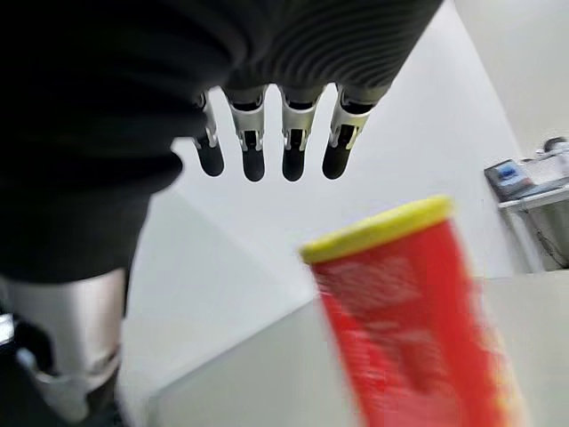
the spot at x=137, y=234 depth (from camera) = 7 cm
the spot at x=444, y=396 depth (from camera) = 9 cm
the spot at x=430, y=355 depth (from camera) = 8 cm
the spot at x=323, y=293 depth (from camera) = 9 cm
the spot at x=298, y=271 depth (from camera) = 77 cm
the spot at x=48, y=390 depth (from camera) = 7 cm
